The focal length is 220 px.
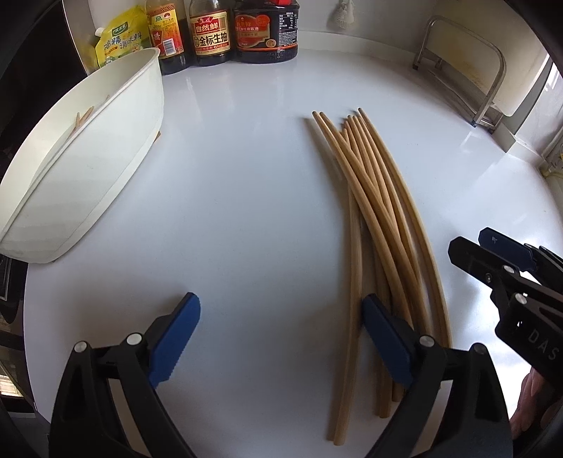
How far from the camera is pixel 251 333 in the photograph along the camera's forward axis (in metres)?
0.109

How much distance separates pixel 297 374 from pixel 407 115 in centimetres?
28.8

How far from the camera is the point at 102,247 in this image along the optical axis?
0.126 m

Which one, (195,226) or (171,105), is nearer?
(195,226)

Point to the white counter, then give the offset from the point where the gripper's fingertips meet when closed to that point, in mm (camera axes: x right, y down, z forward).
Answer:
(246, 211), offset (-23, -51, 10)

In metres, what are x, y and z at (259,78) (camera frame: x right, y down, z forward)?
(-0.028, -0.205, 0.226)

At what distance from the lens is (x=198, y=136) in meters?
0.174

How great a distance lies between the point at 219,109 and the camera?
0.635ft

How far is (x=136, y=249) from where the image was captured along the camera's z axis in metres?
0.127

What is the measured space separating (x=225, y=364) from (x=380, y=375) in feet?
0.291

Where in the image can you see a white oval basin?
(88, 169)

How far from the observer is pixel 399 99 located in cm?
22.1

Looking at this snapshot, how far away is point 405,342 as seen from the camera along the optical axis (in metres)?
0.067

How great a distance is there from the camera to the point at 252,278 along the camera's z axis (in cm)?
12.2

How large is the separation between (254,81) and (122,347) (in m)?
0.293

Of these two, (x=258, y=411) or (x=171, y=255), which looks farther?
(x=171, y=255)

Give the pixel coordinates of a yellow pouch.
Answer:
(116, 42)

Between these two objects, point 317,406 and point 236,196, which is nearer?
point 317,406

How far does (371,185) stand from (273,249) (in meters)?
0.080

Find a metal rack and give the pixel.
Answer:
[468,81]

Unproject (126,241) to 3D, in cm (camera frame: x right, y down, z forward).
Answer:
(-11.3, 0.4, 12.9)
